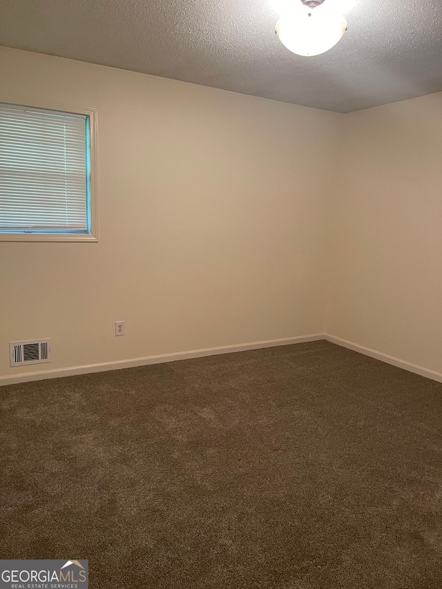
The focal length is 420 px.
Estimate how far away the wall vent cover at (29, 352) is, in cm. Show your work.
Edges: (9, 354), (50, 350)
Real span ≈ 32.3 cm
Span in the image = sqrt((50 - 9)^2 + (354 - 350)^2) = 41 px
Depth = focal length * real span / span in the image = 420 * 32.3 / 41 = 330.9 cm
